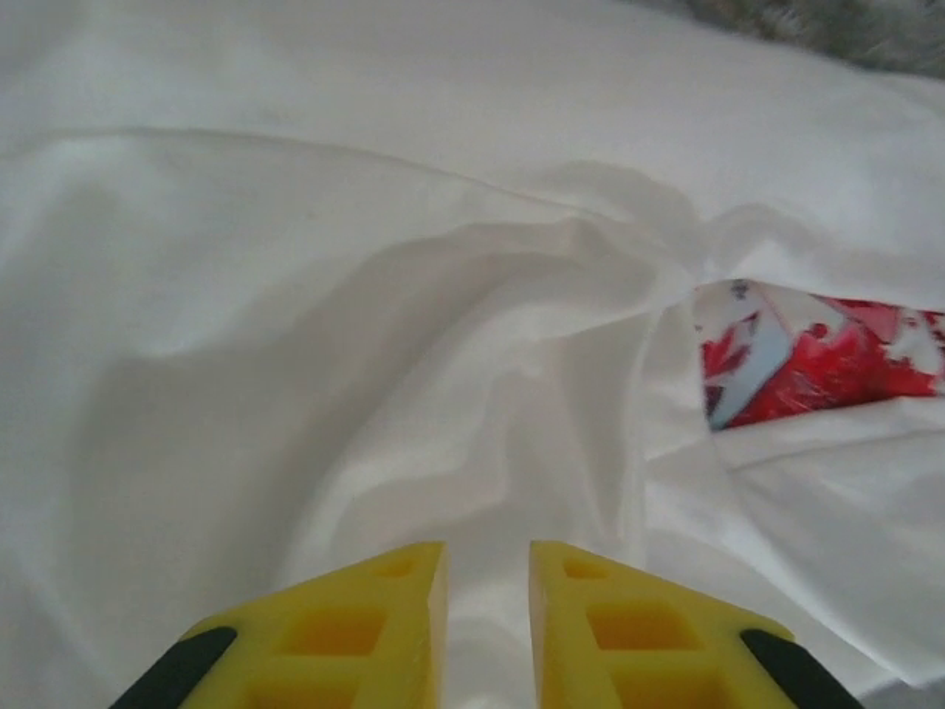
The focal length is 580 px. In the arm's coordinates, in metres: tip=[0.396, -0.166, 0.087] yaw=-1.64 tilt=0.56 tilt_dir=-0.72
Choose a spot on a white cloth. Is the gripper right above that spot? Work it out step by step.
White cloth: pixel (352, 265)
Spot straight below the gripper: (400, 484)
Offset right in the picture ≈ -0.013 m
Offset up in the picture ≈ 0.057 m
Picture right, in the arm's axes = (cos(yaw), sin(yaw)) = (cos(-1.64), sin(-1.64)) = (-0.069, -0.998)
Picture up, in the arm's axes = (-sin(yaw), cos(yaw)) = (0.998, -0.069)
Move = offset right * picture right + offset up * picture up = -0.013 * (-0.069, -0.998) + 0.057 * (0.998, -0.069) = (0.058, 0.009) m
Goal = tip + move = (0.396, -0.166) + (0.058, 0.009) = (0.454, -0.157) m
Length of the move = sqrt(0.058^2 + 0.009^2) = 0.059 m
Lined up (within 0.02 m)? 0.059 >= 0.02, so no
